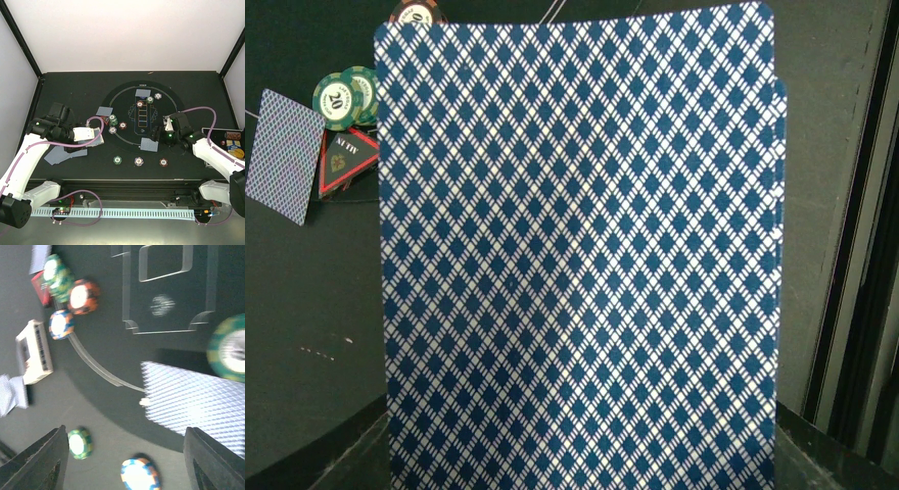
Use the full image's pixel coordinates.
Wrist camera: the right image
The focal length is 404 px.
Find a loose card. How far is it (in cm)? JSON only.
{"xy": [284, 153], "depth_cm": 29.5}
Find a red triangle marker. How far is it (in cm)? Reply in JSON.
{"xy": [345, 161], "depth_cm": 28.3}
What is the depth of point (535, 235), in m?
0.068
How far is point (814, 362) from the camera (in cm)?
25.0
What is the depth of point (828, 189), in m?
0.240
